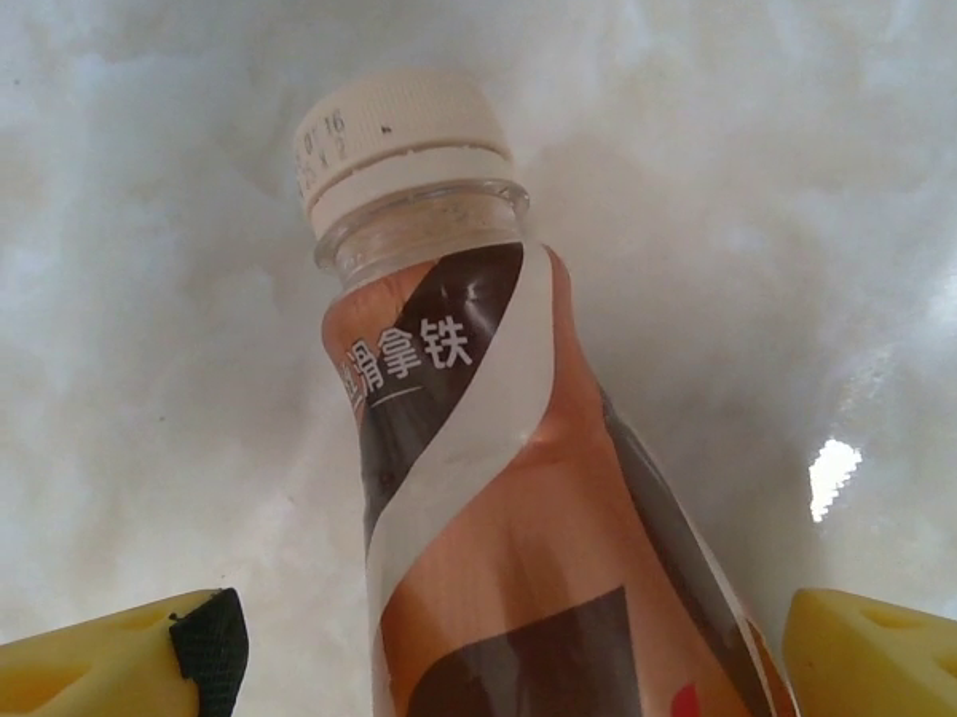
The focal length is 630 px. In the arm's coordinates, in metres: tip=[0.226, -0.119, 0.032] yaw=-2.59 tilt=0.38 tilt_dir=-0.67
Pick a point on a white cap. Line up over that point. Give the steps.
White cap: pixel (402, 136)
Where the gripper would land: (514, 621)
Error right in the image ≈ -0.013 m
Error up in the image ≈ 0.069 m
Image right, in the arm's axes = (cos(yaw), sin(yaw)) = (cos(-2.59), sin(-2.59)) = (-0.852, -0.524)
Image up, in the arm's axes = (-sin(yaw), cos(yaw)) = (0.524, -0.852)
Move = error right × image right + error up × image up = -0.013 × (-0.852, -0.524) + 0.069 × (0.524, -0.852) = (0.047, -0.052) m
Target = tip + move = (0.226, -0.119) + (0.047, -0.052) = (0.273, -0.171) m
Distance to move = √(0.047² + (-0.052)²) = 0.070 m
Lined up already (within 0.02 m)? 0.070 ≥ 0.02, so no
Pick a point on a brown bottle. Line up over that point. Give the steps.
Brown bottle: pixel (527, 553)
Where the gripper would land: (514, 621)
Error right in the image ≈ 0.004 m
Error up in the image ≈ 0.020 m
Image right, in the arm's axes = (cos(yaw), sin(yaw)) = (cos(-2.59), sin(-2.59)) = (-0.852, -0.524)
Image up, in the arm's axes = (-sin(yaw), cos(yaw)) = (0.524, -0.852)
Move = error right × image right + error up × image up = 0.004 × (-0.852, -0.524) + 0.020 × (0.524, -0.852) = (0.007, -0.019) m
Target = tip + move = (0.226, -0.119) + (0.007, -0.019) = (0.233, -0.138) m
Distance to move = √(0.007² + (-0.019)²) = 0.02025 m
Lined up already (within 0.02 m)? 0.02025 ≥ 0.02, so no
